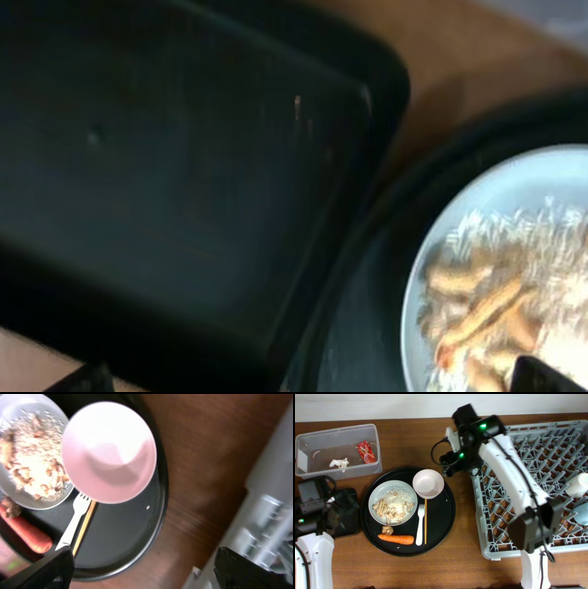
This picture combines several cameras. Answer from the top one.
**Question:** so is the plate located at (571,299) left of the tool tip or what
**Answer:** no

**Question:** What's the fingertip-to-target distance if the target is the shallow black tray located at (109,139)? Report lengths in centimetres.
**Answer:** About 20.9 cm.

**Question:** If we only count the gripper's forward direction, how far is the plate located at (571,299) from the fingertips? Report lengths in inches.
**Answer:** About 5.6 in along the axis.

